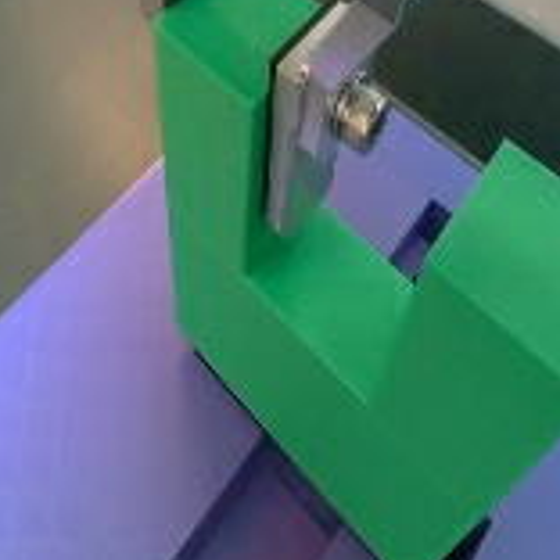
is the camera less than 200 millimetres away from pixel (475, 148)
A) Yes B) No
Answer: B) No
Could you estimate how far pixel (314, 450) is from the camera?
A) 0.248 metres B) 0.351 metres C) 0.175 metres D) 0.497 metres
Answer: C) 0.175 metres
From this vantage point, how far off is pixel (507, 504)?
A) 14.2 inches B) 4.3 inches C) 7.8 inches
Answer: C) 7.8 inches
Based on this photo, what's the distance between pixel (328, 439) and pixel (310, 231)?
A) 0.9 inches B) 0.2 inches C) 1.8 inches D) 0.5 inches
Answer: C) 1.8 inches
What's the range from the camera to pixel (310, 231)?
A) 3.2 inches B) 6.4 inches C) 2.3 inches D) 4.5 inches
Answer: B) 6.4 inches
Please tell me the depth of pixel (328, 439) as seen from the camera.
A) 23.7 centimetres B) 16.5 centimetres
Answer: B) 16.5 centimetres
